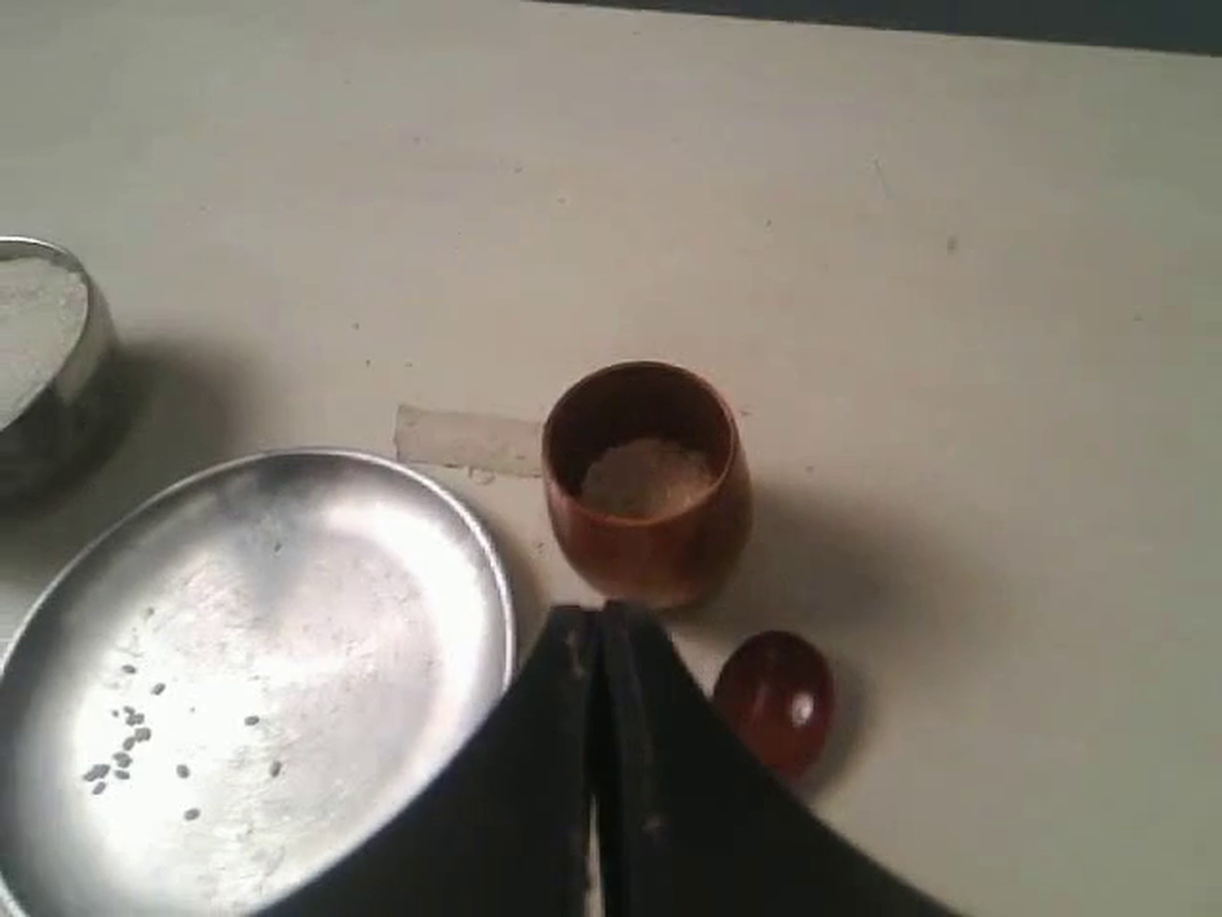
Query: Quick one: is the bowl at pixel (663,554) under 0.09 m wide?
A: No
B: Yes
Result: B
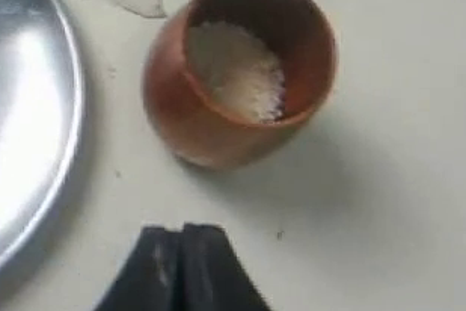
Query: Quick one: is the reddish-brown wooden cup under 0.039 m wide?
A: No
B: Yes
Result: A
